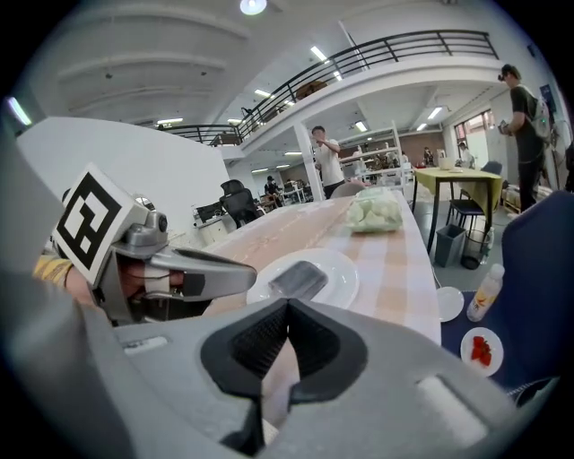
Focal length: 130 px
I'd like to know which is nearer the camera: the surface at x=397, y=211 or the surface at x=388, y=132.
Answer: The surface at x=397, y=211.
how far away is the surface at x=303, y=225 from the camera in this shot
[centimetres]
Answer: 40.5cm.
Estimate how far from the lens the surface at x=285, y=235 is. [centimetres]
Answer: 37.5cm.
